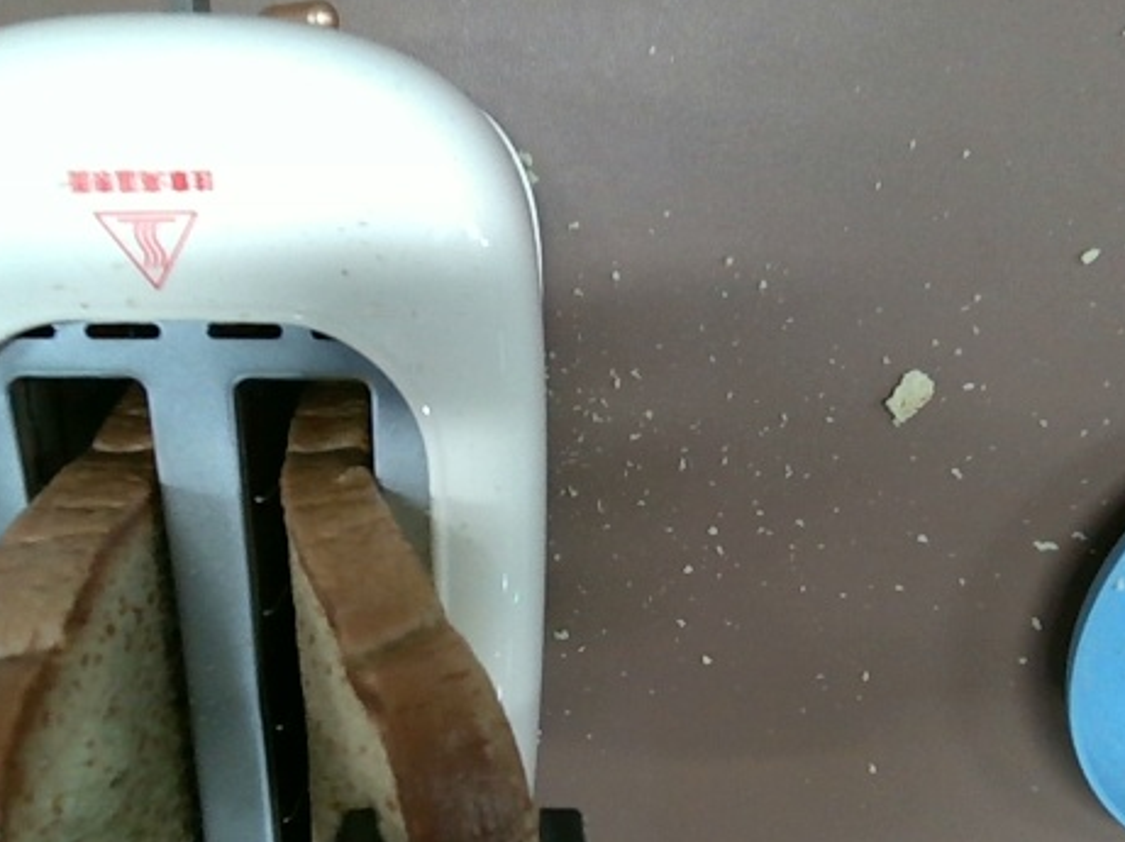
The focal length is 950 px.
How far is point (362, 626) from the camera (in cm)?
15.0
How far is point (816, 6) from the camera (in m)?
0.296
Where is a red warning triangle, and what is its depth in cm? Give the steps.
Position in the image: (152, 237)
Edge pixels: (146, 211), (146, 279)
Span in the image = 279 - 211 = 68 px
Actual span: about 1.1 cm
Distance = focal length * actual span / span in the image = 950 * 1.1 / 68 = 15.4 cm
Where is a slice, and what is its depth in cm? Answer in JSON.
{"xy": [411, 745], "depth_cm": 13.9}
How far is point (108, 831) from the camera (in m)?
0.159
